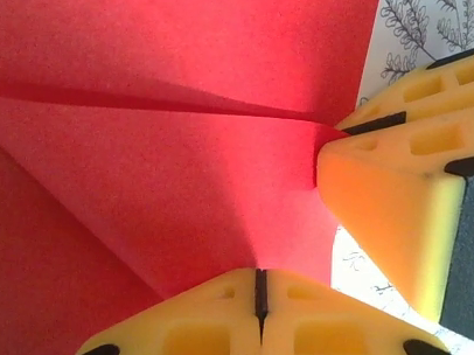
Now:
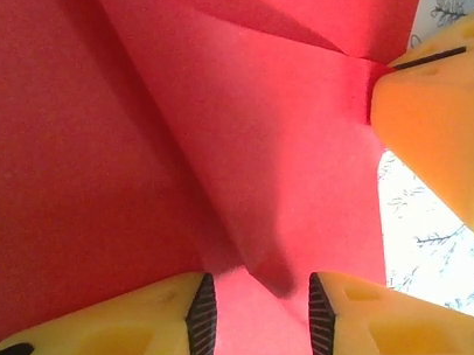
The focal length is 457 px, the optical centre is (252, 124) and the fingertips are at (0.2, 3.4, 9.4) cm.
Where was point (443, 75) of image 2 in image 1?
[380, 152]
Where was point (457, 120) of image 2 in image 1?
[391, 204]
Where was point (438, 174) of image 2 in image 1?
[380, 252]
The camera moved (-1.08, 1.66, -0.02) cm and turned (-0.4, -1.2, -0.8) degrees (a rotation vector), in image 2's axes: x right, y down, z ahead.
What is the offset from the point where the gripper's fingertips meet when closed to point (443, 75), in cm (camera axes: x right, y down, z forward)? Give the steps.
Match in image 1: (380, 152)
Lens distortion: small
With the camera's turn undone = (380, 152) rotated by (0.4, 1.2, 0.8) degrees = (390, 151)
Shift in y = 151 - 75 = 76 px
Pixels from centre = 151 - 124 = 27 px
Depth = (focal length * move down - pixels from centre * move ahead) / shift = (457 * 1.66 - 27 * (-0.02)) / 76 = (758.62 - (-0.54)) / 76 = 759.16 / 76 = 10.0 cm
Right of the camera = (x - centre x) * depth / focal length = (443 - 252) * 10.0 / 457 = 4.2 cm
Down from the camera = (y - centre y) * depth / focal length = (75 - 124) * 10.0 / 457 = -1.1 cm
Offset = (right, down, depth) - fingertips = (4.2, -1.1, 10.0) - (0.2, 3.4, 9.4) = (4.0, -4.5, 0.6) cm
If I closed now, would that point be between the fingertips? no
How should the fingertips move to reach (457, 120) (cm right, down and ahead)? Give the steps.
Match in image 1: (391, 204)
Lens distortion: small
With the camera's turn undone = (391, 204) rotated by (0.4, 1.2, 0.8) degrees = (400, 203)
Shift in y = 203 - 120 = 83 px
Pixels from centre = 203 - 124 = 79 px
Depth = (focal length * move down - pixels from centre * move ahead) / shift = (457 * 1.66 - 79 * (-0.02)) / 83 = (758.62 - (-1.58)) / 83 = 760.2 / 83 = 9.2 cm
Right of the camera = (x - centre x) * depth / focal length = (457 - 252) * 9.2 / 457 = 4.1 cm
Down from the camera = (y - centre y) * depth / focal length = (120 - 124) * 9.2 / 457 = -0.1 cm
Offset = (right, down, depth) - fingertips = (4.1, -0.1, 9.2) - (0.2, 3.4, 9.4) = (3.9, -3.5, -0.2) cm
If I closed now, would that point be between the fingertips? no
